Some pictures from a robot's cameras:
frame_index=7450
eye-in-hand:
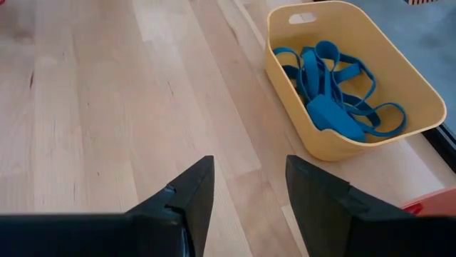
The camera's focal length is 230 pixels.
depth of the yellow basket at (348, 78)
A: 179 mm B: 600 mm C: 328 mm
C: 328 mm
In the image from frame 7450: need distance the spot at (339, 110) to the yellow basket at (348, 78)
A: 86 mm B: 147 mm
B: 147 mm
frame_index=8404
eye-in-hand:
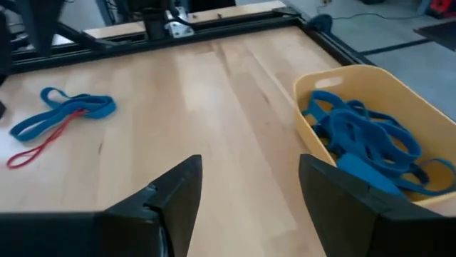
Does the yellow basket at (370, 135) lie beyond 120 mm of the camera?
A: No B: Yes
B: Yes
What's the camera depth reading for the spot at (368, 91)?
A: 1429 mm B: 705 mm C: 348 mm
C: 348 mm
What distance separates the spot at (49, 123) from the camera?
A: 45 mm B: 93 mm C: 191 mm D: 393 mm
D: 393 mm
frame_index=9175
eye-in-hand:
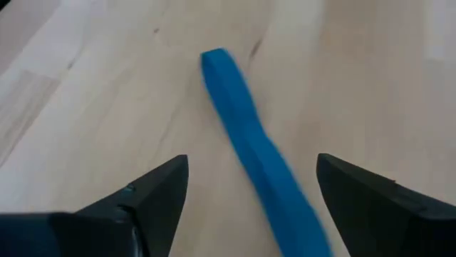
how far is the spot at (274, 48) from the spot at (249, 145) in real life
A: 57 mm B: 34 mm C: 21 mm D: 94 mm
D: 94 mm
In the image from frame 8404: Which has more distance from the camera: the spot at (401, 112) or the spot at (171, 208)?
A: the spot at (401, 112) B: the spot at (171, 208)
A: the spot at (401, 112)
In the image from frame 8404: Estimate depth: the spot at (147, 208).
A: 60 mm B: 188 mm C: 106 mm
A: 60 mm
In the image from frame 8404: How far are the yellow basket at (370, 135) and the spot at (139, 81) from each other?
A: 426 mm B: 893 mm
A: 426 mm
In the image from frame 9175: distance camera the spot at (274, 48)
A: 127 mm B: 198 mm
B: 198 mm
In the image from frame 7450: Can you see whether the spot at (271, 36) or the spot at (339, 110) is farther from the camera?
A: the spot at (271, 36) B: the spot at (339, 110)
A: the spot at (271, 36)
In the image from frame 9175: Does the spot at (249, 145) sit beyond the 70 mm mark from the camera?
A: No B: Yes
B: Yes
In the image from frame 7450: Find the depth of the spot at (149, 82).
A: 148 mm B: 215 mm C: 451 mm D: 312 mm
D: 312 mm
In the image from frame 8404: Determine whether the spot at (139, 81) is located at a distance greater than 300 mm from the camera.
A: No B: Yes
B: Yes
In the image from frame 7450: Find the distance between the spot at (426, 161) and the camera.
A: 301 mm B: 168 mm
A: 301 mm
